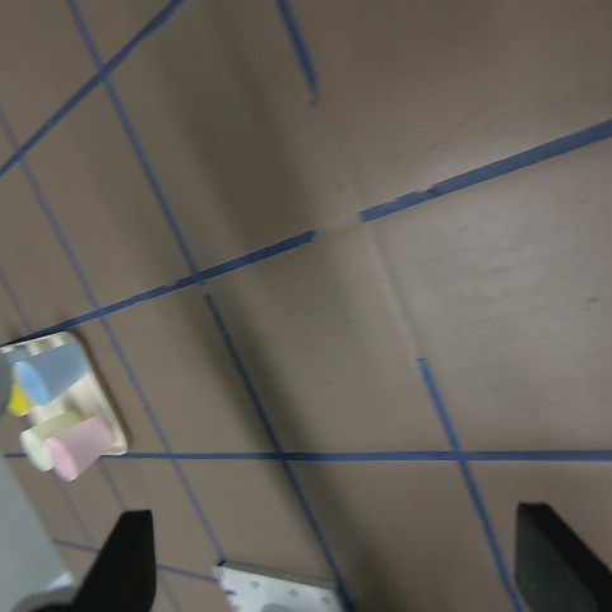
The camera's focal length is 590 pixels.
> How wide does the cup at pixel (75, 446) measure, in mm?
62 mm
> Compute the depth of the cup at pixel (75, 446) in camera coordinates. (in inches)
36.0 in
